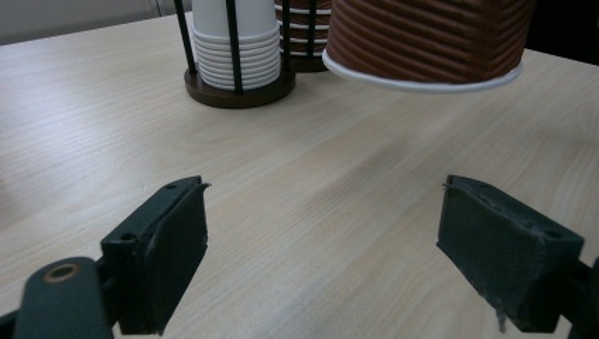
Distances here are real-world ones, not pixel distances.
The straight-line distance between the spot at pixel (297, 98) and the spot at pixel (346, 290) is 19.1cm.
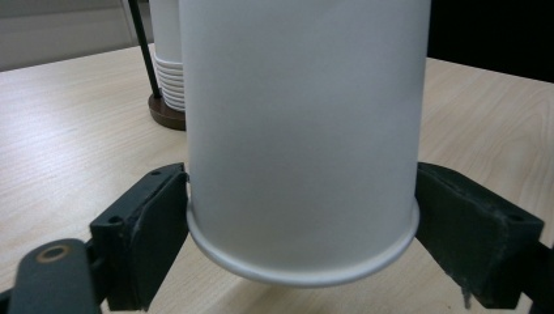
The straight-line distance between the spot at pixel (440, 127) and the spot at pixel (290, 229) is 25.4cm.
